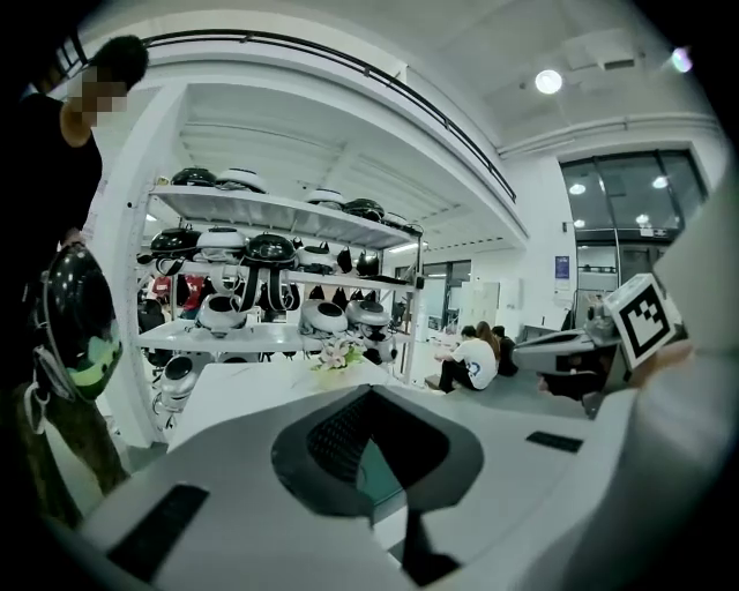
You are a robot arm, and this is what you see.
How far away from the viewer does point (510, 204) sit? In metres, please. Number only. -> 2.24
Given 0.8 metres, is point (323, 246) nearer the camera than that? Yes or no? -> No
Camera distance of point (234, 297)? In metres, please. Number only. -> 0.81
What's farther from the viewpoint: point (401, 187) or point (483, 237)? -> point (483, 237)
